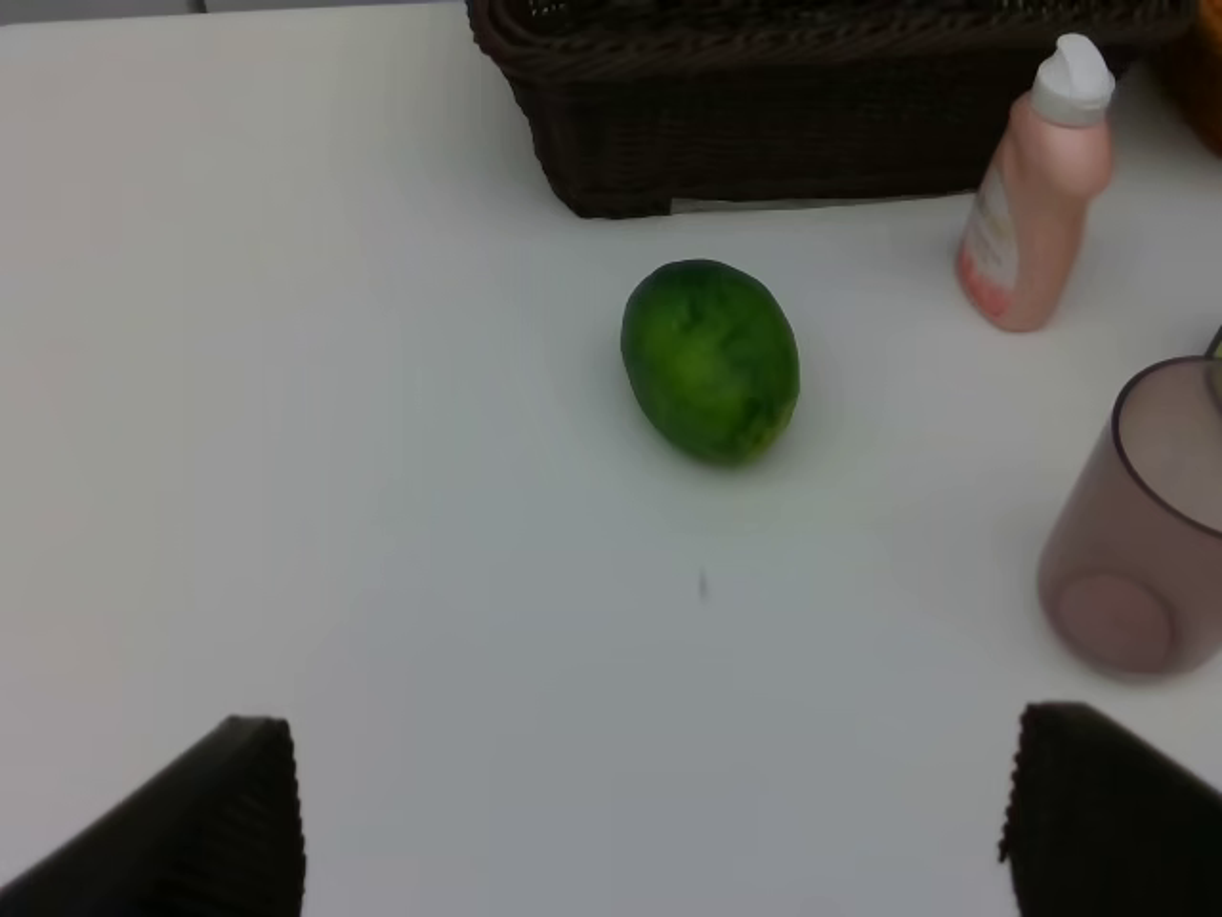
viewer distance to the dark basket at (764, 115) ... 48 centimeters
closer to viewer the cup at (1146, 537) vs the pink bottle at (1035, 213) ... The cup
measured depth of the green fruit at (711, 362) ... 42 centimeters
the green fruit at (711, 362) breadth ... 6 centimeters
